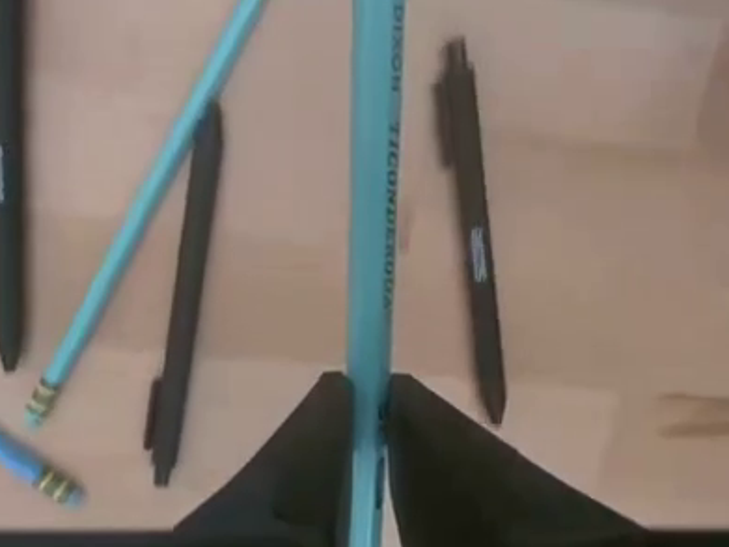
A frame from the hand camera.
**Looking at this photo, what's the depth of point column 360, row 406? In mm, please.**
83 mm

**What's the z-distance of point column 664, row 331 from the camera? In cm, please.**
24.9 cm

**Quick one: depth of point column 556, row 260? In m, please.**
0.236 m

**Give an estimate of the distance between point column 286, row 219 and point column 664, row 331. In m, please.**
0.157 m

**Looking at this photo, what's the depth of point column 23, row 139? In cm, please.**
20.1 cm

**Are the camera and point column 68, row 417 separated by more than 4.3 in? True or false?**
True

